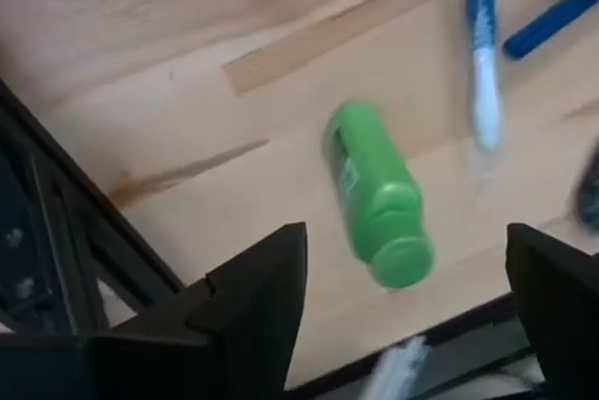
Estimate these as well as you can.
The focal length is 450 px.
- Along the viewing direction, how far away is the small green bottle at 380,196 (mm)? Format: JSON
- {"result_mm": 160}
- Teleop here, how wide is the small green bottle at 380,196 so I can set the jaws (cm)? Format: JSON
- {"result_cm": 3.0}
